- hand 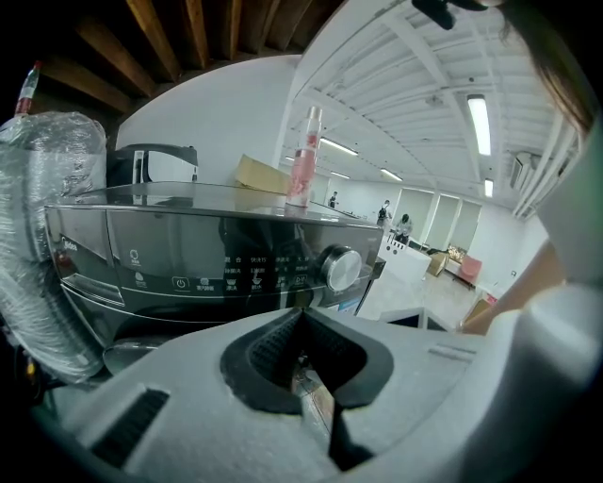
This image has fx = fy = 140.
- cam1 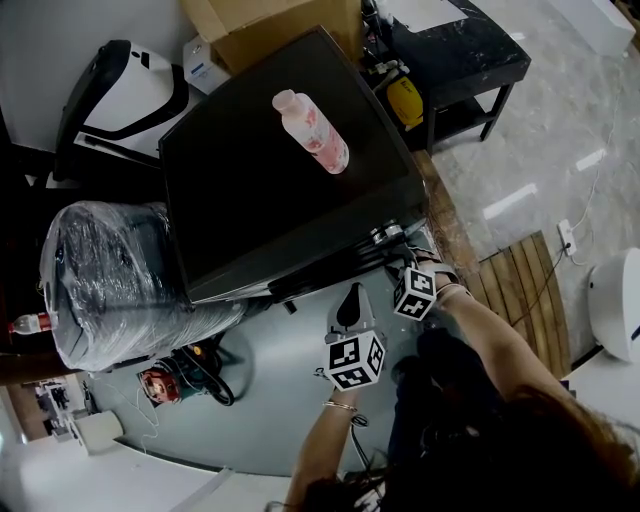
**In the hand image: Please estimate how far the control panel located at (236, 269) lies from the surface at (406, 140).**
380 centimeters

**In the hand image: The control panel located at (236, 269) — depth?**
14 centimeters

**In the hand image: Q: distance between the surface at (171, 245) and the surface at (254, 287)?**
10 centimeters

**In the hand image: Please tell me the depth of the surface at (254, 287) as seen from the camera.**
15 centimeters

